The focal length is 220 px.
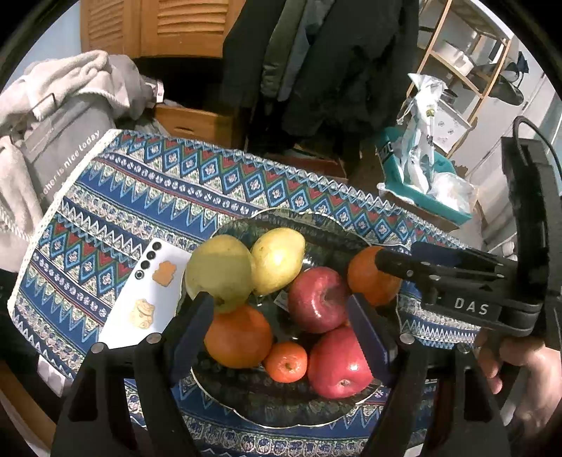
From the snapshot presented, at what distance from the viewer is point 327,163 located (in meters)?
0.73

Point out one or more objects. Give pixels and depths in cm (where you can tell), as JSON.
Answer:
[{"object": "big orange", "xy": [369, 277], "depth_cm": 19.8}, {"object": "dark glass bowl", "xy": [316, 225]}, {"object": "cloth", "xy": [158, 190], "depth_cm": 27.6}, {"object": "white phone", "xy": [147, 298], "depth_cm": 20.6}, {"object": "small mandarin", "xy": [286, 362], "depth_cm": 18.0}]

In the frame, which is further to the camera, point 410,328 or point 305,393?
point 410,328

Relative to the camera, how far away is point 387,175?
490 mm

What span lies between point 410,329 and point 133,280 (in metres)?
0.36

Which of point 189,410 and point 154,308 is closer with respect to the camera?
point 189,410

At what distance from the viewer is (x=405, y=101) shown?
0.38 meters

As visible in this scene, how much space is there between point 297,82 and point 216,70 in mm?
372

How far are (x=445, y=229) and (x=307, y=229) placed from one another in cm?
55.3

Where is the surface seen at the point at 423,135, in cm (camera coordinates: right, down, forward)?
(36.9, -25.9, 41.5)

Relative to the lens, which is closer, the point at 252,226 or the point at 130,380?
the point at 130,380

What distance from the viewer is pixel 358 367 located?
156 mm

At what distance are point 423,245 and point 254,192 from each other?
23.2 centimetres

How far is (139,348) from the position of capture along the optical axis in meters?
0.06

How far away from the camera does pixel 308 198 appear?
322 mm

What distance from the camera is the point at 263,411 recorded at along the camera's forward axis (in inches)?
6.83

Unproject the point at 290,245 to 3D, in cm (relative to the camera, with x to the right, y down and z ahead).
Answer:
(1.1, 0.9, 22.5)

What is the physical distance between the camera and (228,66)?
39.1 cm
